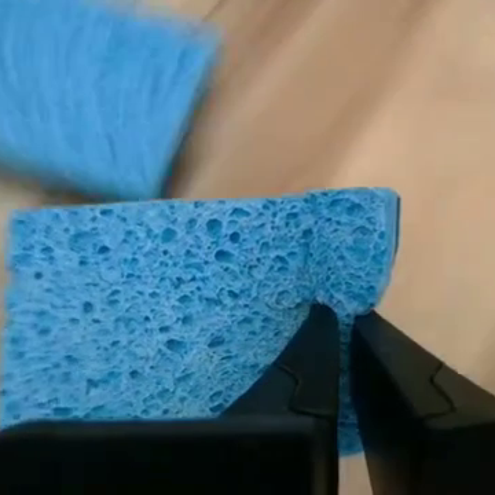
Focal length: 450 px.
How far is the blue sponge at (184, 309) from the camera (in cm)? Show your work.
Real size ≈ 9.4 cm
Endpoints: (7, 320), (378, 297)
Size in the image = sqrt((378 - 7)^2 + (320 - 297)^2) = 372 px
Distance = focal length * real size / size in the image = 450 * 9.4 / 372 = 11.4 cm
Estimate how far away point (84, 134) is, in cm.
13.2
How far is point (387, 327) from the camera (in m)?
0.092
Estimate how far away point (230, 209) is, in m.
0.113
